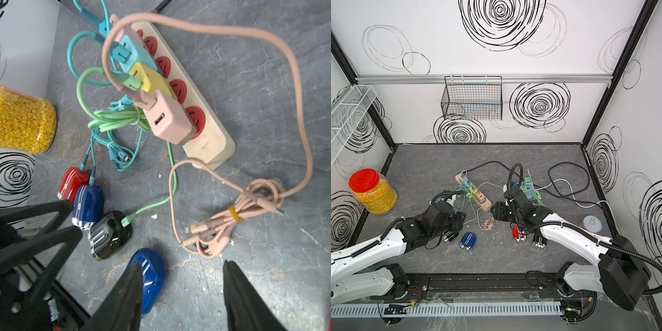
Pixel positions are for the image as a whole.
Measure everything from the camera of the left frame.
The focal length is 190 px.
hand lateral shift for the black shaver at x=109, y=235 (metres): left: 0.106
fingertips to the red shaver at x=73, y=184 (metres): 0.321
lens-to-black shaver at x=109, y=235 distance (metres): 0.268
